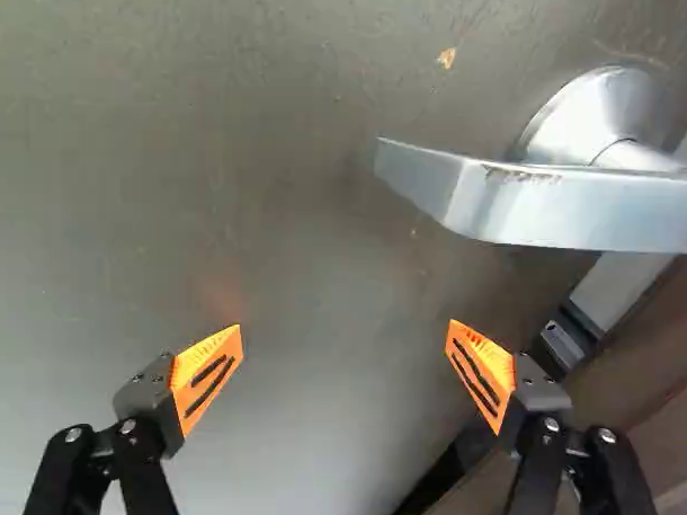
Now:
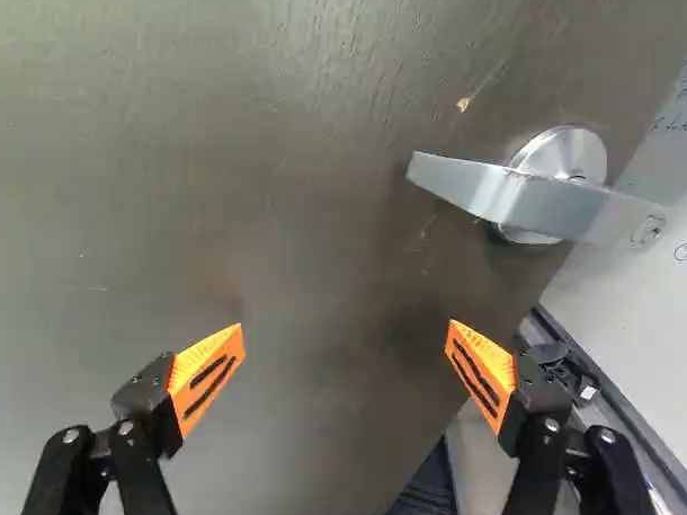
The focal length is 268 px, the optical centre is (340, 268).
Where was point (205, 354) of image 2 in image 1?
on the gripper
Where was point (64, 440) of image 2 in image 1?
on the gripper
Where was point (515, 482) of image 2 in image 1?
on the gripper
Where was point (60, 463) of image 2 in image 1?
on the gripper
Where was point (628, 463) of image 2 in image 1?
on the gripper
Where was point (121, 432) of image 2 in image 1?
on the gripper
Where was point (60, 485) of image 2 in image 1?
on the gripper
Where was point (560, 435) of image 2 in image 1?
on the gripper
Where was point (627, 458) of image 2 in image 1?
on the gripper
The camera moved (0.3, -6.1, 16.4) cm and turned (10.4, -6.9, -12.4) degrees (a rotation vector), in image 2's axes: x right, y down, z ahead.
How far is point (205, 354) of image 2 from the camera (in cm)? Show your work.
Same point in image 1: it moves with the camera, so can't triangulate
Depth ≈ 14.1 cm
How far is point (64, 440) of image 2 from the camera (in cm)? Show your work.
Same point in image 1: it moves with the camera, so can't triangulate
Depth ≈ 9.4 cm
